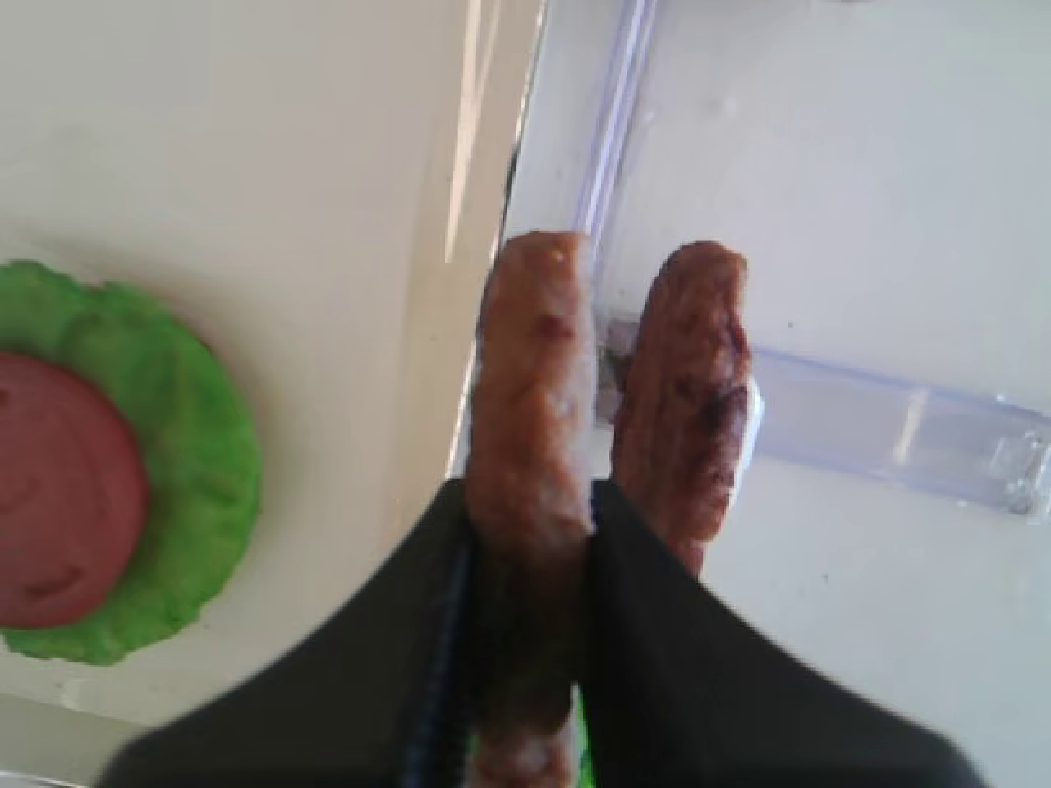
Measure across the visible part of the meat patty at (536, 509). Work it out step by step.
Real size ≈ 1.5 cm
Opposite edges: (468, 508), (587, 511)
Size in the image = √((587 - 468)² + (511 - 508)²) = 119 px
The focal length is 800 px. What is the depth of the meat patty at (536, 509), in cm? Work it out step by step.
Distance from the camera = focal length × real size / size in the image = 800 × 1.5 / 119 = 10.1 cm
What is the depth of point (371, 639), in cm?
7.5
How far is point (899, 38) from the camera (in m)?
0.23
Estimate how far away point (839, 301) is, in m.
0.25
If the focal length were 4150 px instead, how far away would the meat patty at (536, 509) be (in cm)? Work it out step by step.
Distance from the camera = focal length × real size / size in the image = 4150 × 1.5 / 119 = 52.3 cm
